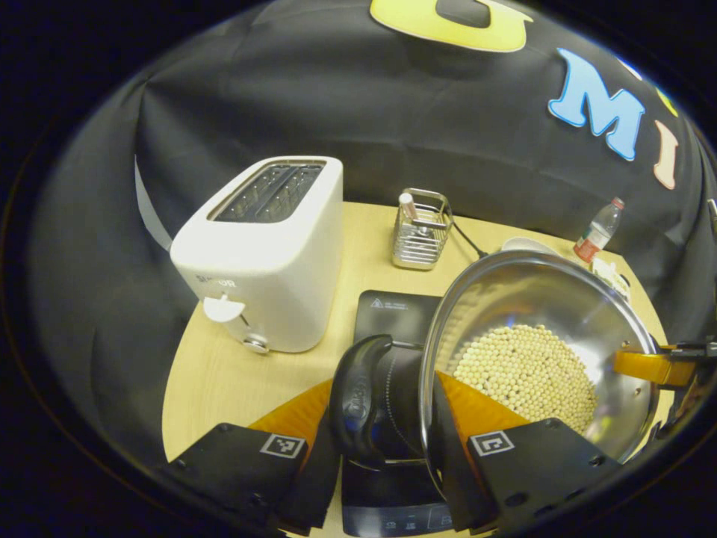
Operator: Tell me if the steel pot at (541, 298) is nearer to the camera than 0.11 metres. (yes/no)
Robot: No
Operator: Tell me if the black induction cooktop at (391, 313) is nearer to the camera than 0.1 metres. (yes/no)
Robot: No
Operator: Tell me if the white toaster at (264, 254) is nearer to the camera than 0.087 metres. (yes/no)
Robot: No
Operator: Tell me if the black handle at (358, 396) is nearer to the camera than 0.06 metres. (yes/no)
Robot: No
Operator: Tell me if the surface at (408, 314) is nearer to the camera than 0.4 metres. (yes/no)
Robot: Yes
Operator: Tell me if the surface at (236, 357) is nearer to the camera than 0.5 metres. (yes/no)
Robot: Yes
